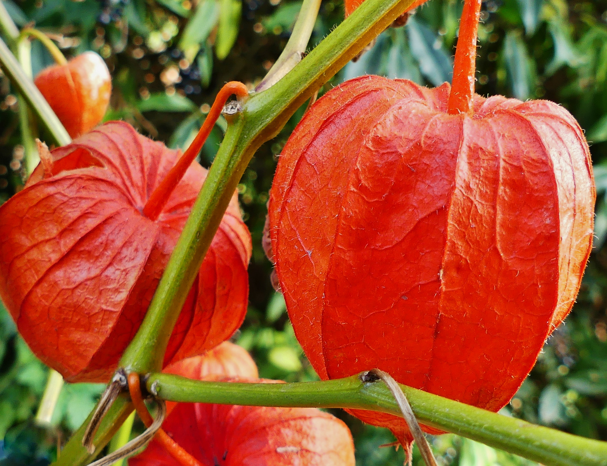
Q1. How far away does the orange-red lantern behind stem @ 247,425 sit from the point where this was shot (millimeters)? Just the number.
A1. 204

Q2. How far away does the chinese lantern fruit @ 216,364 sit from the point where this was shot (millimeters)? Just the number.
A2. 241

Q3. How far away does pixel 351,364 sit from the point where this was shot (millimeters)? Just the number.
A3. 167

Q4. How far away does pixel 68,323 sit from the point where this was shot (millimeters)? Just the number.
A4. 185

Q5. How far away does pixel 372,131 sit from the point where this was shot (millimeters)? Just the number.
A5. 165

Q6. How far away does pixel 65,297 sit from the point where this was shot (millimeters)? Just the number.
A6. 184

